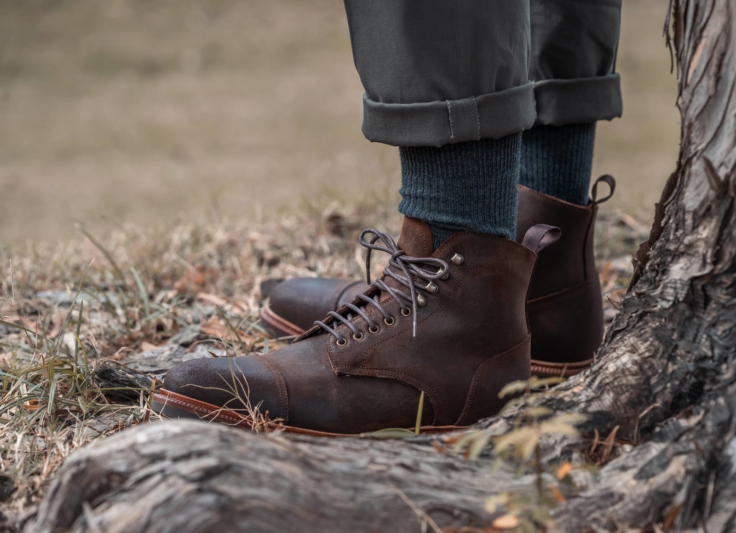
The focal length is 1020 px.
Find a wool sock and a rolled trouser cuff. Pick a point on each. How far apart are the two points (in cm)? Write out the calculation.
Wool sock: pixel (462, 186), depth ≈ 80.4 cm
Rolled trouser cuff: pixel (450, 118), depth ≈ 76.8 cm
Offset in the image plane ≈ 5.0 cm
Depth offset = 80.4 - 76.8 = 3.6 cm
Straight-line distance = √(offset in the image plane² + depth offset²) = √(5.0² + 3.6²) = 6.2 cm
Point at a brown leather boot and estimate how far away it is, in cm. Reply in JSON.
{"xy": [388, 344], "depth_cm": 81.6}
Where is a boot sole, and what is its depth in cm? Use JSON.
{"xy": [537, 367], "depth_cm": 95.5}
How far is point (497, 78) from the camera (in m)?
0.774
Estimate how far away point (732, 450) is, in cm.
63.9
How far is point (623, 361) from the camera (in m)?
0.711
